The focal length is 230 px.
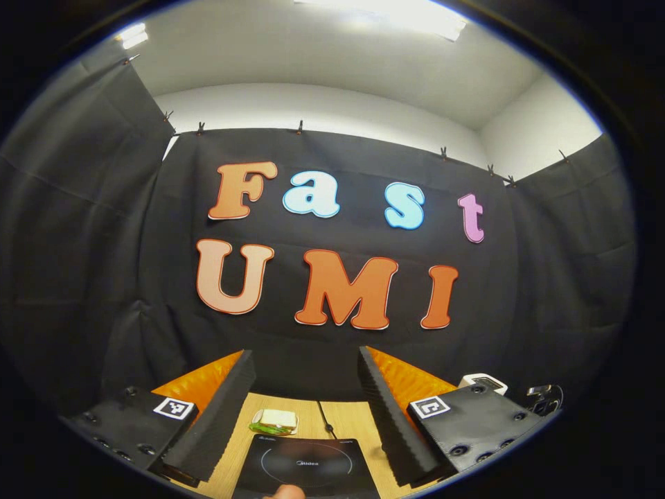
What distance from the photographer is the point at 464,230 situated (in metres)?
0.912

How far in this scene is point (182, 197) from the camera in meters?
0.809

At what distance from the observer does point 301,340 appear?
2.385 ft

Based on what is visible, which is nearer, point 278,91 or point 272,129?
point 272,129

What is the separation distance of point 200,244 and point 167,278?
0.716 ft

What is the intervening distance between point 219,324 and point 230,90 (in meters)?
3.712

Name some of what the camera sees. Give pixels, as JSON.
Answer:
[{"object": "cooktop", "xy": [305, 464]}, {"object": "small sandwich", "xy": [273, 421]}]

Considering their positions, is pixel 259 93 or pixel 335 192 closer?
pixel 335 192

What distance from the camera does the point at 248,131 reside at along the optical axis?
41.06 inches

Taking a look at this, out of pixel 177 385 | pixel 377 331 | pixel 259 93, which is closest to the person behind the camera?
pixel 177 385

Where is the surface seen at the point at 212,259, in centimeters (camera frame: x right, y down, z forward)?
(-44.6, 4.3, 73.9)

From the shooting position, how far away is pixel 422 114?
252.3 cm

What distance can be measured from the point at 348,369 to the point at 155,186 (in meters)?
1.244

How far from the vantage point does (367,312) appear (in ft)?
2.487

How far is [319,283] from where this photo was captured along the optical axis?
2.489 ft

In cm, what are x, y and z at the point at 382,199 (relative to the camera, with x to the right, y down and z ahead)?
(21.6, -23.8, 91.1)

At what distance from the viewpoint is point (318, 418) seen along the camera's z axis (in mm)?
540

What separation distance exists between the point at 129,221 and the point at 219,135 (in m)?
0.767
